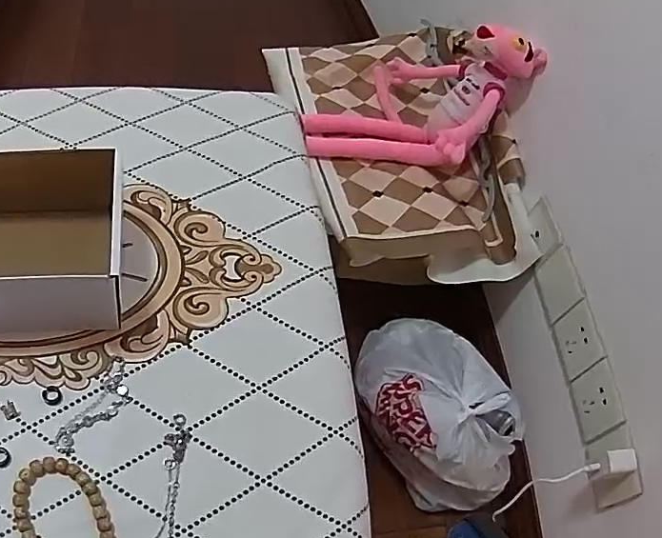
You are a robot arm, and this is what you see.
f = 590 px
Operator: Estimate the distance from the camera to point (498, 275). Use metres. Use a full sentence.
Robot: Relative to the camera, point (498, 275) sits at a depth of 0.882 metres.
Operator: Point (365, 382) is how far from the camera (metres)? Use a full sentence.
Robot: Relative to the camera, point (365, 382) sits at a depth of 0.833 metres.
Operator: Which one is deeper in the image, point (531, 281) or point (47, 502)? Tell me briefly.
Robot: For point (47, 502) versus point (531, 281), the deeper object is point (531, 281).
Operator: Tell me which of point (145, 73) and point (538, 190) sits nearer to the lens. Use a full sentence.
Robot: In this photo, of point (145, 73) and point (538, 190), the one closer to the camera is point (538, 190).
Operator: Can you tell how far point (69, 27) is from the camera (metres)? Answer in a sentence.
Robot: The distance between the camera and point (69, 27) comes out to 1.327 metres.
Operator: Length of the straight line joining point (47, 502) and point (69, 27) (metres)? Use a full sentence.
Robot: Point (69, 27) lies at a distance from point (47, 502) of about 1.365 metres.
